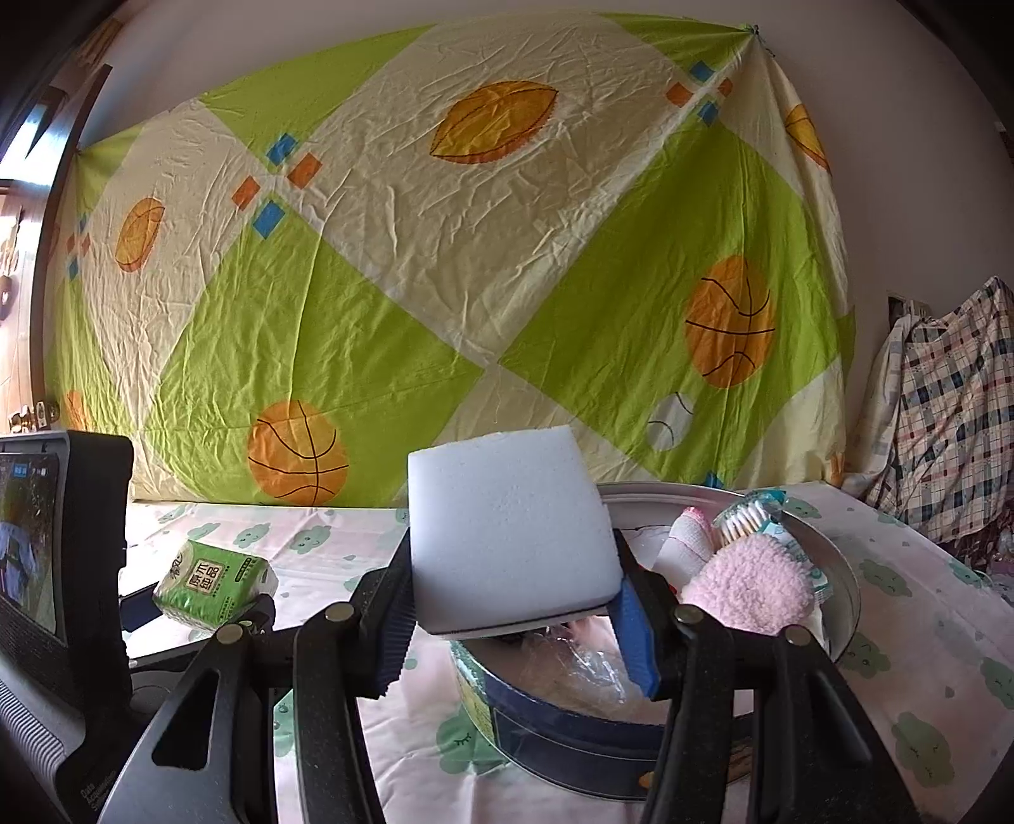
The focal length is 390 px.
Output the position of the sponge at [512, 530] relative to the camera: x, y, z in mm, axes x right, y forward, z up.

(0, 96, -24)

